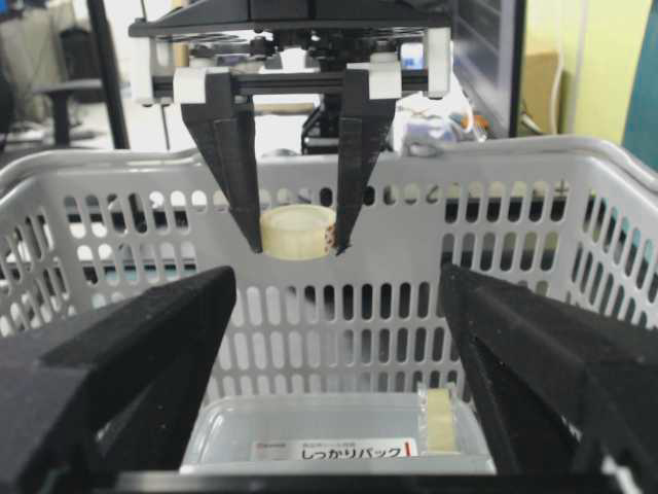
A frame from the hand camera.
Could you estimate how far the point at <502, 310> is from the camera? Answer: Roughly 4.7 in from the viewpoint.
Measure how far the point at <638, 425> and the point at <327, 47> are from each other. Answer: It comes to 9.4 in.
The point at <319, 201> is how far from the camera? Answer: It's about 14.9 in away.
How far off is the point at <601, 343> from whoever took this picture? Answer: Somewhere near 3.7 in.
